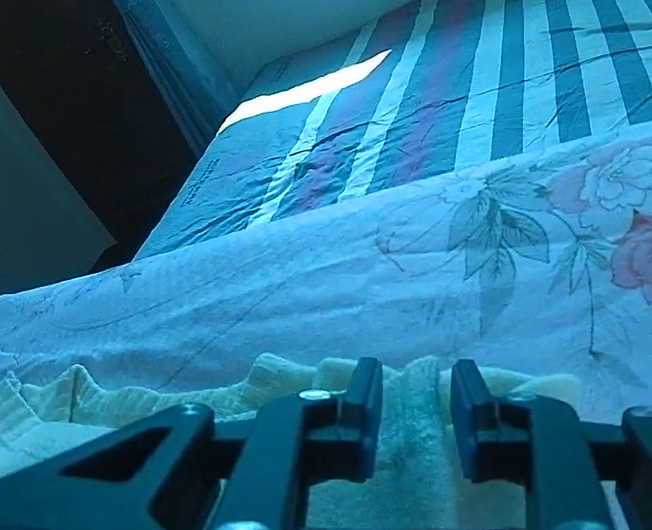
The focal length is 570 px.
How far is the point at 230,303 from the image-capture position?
303mm

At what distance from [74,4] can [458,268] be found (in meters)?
2.136

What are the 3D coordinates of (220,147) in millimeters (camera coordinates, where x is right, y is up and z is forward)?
(-272, 294, 1426)

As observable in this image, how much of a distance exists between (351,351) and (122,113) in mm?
2176

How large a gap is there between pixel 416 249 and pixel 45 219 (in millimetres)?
2611

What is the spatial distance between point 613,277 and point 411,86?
1.004m

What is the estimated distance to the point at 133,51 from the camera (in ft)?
6.352

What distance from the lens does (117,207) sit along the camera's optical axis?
2.521 m

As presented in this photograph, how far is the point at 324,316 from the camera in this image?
25.6 cm

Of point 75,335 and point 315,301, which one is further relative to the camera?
point 75,335

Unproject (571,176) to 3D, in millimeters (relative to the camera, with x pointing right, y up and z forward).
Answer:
(109, 40, 239)

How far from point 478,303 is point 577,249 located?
4.4 cm

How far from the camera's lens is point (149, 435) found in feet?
0.282

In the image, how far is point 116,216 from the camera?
100.89 inches

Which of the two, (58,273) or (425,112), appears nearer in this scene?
(425,112)

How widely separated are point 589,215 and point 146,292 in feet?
0.932

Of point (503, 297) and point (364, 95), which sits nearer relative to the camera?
point (503, 297)

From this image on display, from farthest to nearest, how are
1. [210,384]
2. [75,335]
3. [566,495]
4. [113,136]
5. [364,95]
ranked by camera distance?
1. [113,136]
2. [364,95]
3. [75,335]
4. [210,384]
5. [566,495]

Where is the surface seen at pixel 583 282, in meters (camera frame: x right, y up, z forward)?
(0.092, -0.007, 0.192)

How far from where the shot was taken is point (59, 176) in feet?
8.269

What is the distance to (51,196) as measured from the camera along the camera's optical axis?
248.9cm

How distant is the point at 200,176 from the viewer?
4.389ft

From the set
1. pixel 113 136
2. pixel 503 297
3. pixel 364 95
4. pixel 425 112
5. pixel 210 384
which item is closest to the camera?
pixel 503 297
